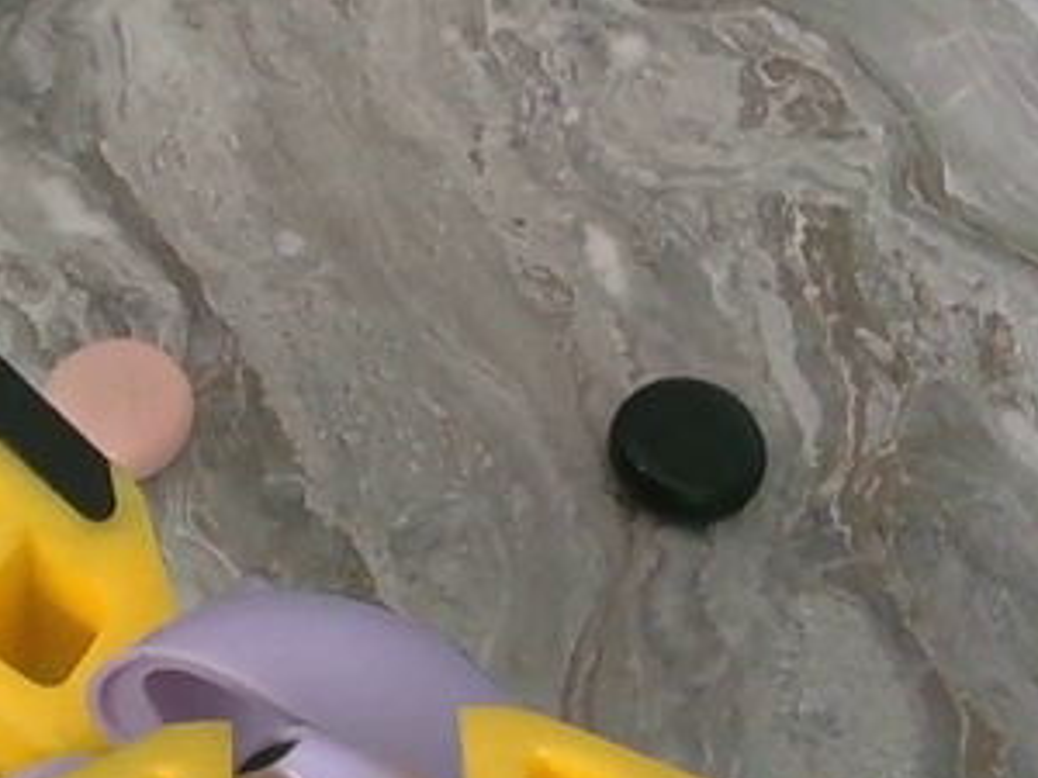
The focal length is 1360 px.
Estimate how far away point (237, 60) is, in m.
0.55
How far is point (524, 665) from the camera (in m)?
0.40
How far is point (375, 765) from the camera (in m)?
0.09
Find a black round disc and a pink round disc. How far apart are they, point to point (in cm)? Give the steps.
Black round disc: pixel (686, 444), depth ≈ 42.2 cm
Pink round disc: pixel (133, 402), depth ≈ 42.5 cm
Offset in the image plane ≈ 17.4 cm
Depth offset = 42.5 - 42.2 = 0.3 cm
Distance = √(offset in the image plane² + depth offset²) = √(17.4² + 0.3²) = 17.4 cm
